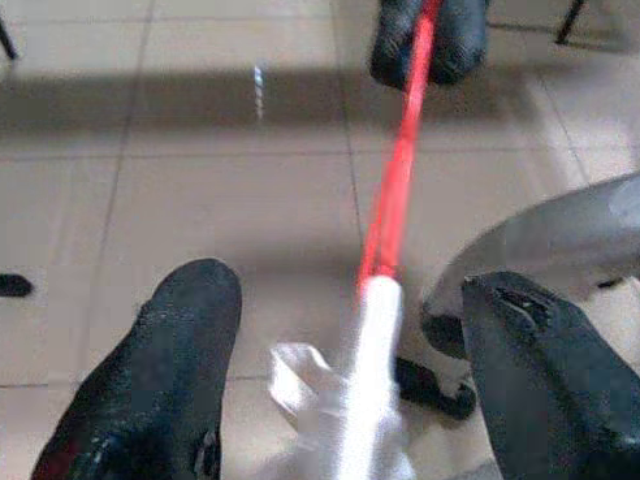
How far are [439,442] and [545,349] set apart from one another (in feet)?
3.03

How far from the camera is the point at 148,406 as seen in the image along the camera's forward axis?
0.06 meters

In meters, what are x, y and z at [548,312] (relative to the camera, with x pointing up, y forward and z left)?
(-0.010, 0.075, -0.032)

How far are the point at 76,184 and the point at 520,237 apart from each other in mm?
978

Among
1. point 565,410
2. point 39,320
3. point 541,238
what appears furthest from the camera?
point 39,320

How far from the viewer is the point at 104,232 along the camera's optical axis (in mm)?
1086

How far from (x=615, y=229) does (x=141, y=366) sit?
0.41 metres

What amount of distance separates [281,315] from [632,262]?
70.4 centimetres

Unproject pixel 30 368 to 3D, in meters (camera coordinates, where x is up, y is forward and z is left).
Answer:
(-0.234, 0.933, 0.524)

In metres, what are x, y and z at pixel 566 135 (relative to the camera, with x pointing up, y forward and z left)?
(0.263, 1.352, -0.624)

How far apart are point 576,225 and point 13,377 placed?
941 mm

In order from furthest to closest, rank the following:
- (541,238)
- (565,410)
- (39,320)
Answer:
(39,320)
(541,238)
(565,410)

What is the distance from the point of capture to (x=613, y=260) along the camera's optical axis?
407 mm

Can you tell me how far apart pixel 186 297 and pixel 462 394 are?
91.9 cm

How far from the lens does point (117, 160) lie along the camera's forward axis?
3.892ft

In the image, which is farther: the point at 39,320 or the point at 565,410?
the point at 39,320

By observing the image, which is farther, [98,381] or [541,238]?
[541,238]

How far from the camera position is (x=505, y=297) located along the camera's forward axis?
8.6 cm

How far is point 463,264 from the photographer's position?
606mm

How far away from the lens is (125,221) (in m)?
1.10

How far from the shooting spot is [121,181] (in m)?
1.16

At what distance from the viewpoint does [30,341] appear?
958mm
